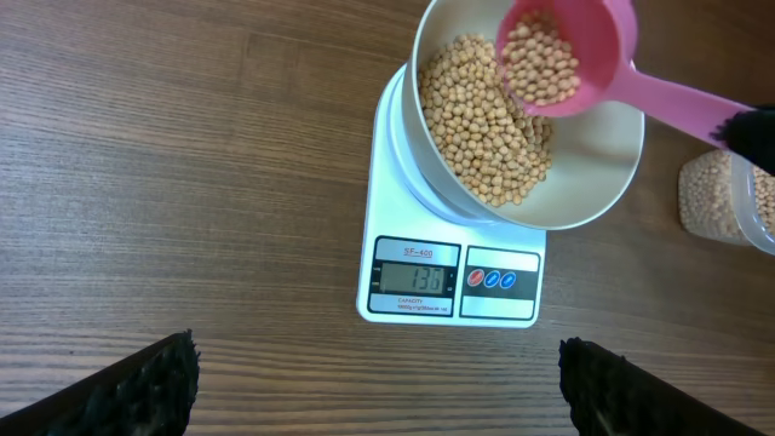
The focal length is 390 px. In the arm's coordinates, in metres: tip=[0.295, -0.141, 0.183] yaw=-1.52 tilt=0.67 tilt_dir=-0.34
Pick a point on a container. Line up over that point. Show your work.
Container: pixel (722, 217)
Spot straight below the gripper: (307, 305)
Error right in the image ~ 0.362 m
Error up in the image ~ 0.079 m
Image right, in the arm's axes = (cos(yaw), sin(yaw)) = (cos(-1.52), sin(-1.52)) = (0.051, -0.999)
Image up, in the arm's axes = (-sin(yaw), cos(yaw)) = (0.999, 0.051)
Move = error right * image right + error up * image up = 0.362 * (0.051, -0.999) + 0.079 * (0.999, 0.051) = (0.097, -0.358) m
Goal = tip + move = (0.295, -0.141) + (0.097, -0.358) = (0.392, -0.499) m
Distance to move = sqrt(0.097**2 + (-0.358)**2) = 0.371 m
Lined up before the move (within 0.02 m)? 0.371 >= 0.02, so no
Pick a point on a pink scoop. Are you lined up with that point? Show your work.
Pink scoop: pixel (596, 22)
Spot straight below the gripper: (307, 305)
Error right in the image ~ 0.123 m
Error up in the image ~ 0.149 m
Image right, in the arm's axes = (cos(yaw), sin(yaw)) = (cos(-1.52), sin(-1.52)) = (0.051, -0.999)
Image up, in the arm's axes = (-sin(yaw), cos(yaw)) = (0.999, 0.051)
Move = error right * image right + error up * image up = 0.123 * (0.051, -0.999) + 0.149 * (0.999, 0.051) = (0.155, -0.115) m
Goal = tip + move = (0.295, -0.141) + (0.155, -0.115) = (0.450, -0.256) m
Distance to move = sqrt(0.155**2 + (-0.115)**2) = 0.193 m
Lined up (within 0.02 m)? 0.193 >= 0.02, so no
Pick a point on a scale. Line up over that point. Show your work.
Scale: pixel (451, 262)
Spot straight below the gripper: (307, 305)
Error right in the image ~ 0.103 m
Error up in the image ~ 0.033 m
Image right, in the arm's axes = (cos(yaw), sin(yaw)) = (cos(-1.52), sin(-1.52)) = (0.051, -0.999)
Image up, in the arm's axes = (-sin(yaw), cos(yaw)) = (0.999, 0.051)
Move = error right * image right + error up * image up = 0.103 * (0.051, -0.999) + 0.033 * (0.999, 0.051) = (0.038, -0.101) m
Goal = tip + move = (0.295, -0.141) + (0.038, -0.101) = (0.333, -0.242) m
Distance to move = sqrt(0.038**2 + (-0.101)**2) = 0.108 m
Lined up before the move (within 0.02 m)? 0.108 >= 0.02, so no
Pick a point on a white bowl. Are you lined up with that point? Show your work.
White bowl: pixel (596, 144)
Spot straight below the gripper: (307, 305)
Error right in the image ~ 0.194 m
Error up in the image ~ 0.117 m
Image right, in the arm's axes = (cos(yaw), sin(yaw)) = (cos(-1.52), sin(-1.52)) = (0.051, -0.999)
Image up, in the arm's axes = (-sin(yaw), cos(yaw)) = (0.999, 0.051)
Move = error right * image right + error up * image up = 0.194 * (0.051, -0.999) + 0.117 * (0.999, 0.051) = (0.127, -0.188) m
Goal = tip + move = (0.295, -0.141) + (0.127, -0.188) = (0.422, -0.329) m
Distance to move = sqrt(0.127**2 + (-0.188)**2) = 0.227 m
Lined up (within 0.02 m)? 0.227 >= 0.02, so no
